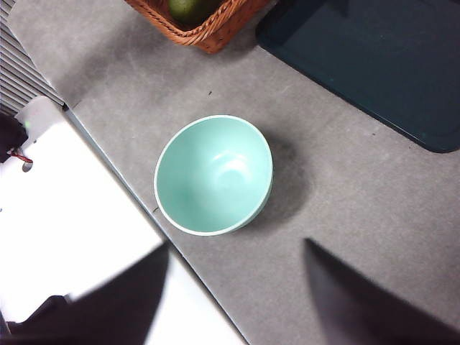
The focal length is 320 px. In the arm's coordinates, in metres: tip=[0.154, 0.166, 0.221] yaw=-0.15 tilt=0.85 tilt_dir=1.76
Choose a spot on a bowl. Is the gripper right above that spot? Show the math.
Bowl: pixel (213, 177)
Going straight down, the gripper lands at: (310, 288)
Offset right in the image ≈ -0.095 m
Offset up in the image ≈ 0.116 m
Image right, in the arm's axes = (cos(yaw), sin(yaw)) = (cos(-0.15), sin(-0.15)) = (0.989, -0.149)
Image up, in the arm's axes = (-sin(yaw), cos(yaw)) = (0.149, 0.989)
Move = offset right × image right + offset up × image up = -0.095 × (0.989, -0.149) + 0.116 × (0.149, 0.989) = (-0.077, 0.129) m
New position = tip + move = (0.154, 0.166) + (-0.077, 0.129) = (0.077, 0.295) m
Distance to move = √((-0.077)² + 0.129²) = 0.150 m
Lined up (within 0.02 m)? 0.150 ≥ 0.02, so no
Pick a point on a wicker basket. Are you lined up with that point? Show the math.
Wicker basket: pixel (210, 36)
Going straight down, the gripper lands at: (310, 288)
Offset right in the image ≈ -0.080 m
Offset up in the image ≈ 0.263 m
Image right, in the arm's axes = (cos(yaw), sin(yaw)) = (cos(-0.15), sin(-0.15)) = (0.989, -0.149)
Image up, in the arm's axes = (-sin(yaw), cos(yaw)) = (0.149, 0.989)
Move = offset right × image right + offset up × image up = -0.080 × (0.989, -0.149) + 0.263 × (0.149, 0.989) = (-0.040, 0.272) m
New position = tip + move = (0.154, 0.166) + (-0.040, 0.272) = (0.114, 0.438) m
Distance to move = √((-0.040)² + 0.272²) = 0.275 m
Lined up (within 0.02 m)? 0.275 ≥ 0.02, so no
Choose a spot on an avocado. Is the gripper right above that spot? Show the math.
Avocado: pixel (192, 12)
Going straight down, the gripper lands at: (310, 288)
Offset right in the image ≈ -0.115 m
Offset up in the image ≈ 0.333 m
Image right, in the arm's axes = (cos(yaw), sin(yaw)) = (cos(-0.15), sin(-0.15)) = (0.989, -0.149)
Image up, in the arm's axes = (-sin(yaw), cos(yaw)) = (0.149, 0.989)
Move = offset right × image right + offset up × image up = -0.115 × (0.989, -0.149) + 0.333 × (0.149, 0.989) = (-0.064, 0.346) m
New position = tip + move = (0.154, 0.166) + (-0.064, 0.346) = (0.090, 0.512) m
Distance to move = √((-0.064)² + 0.346²) = 0.352 m
Lined up (within 0.02 m)? 0.352 ≥ 0.02, so no
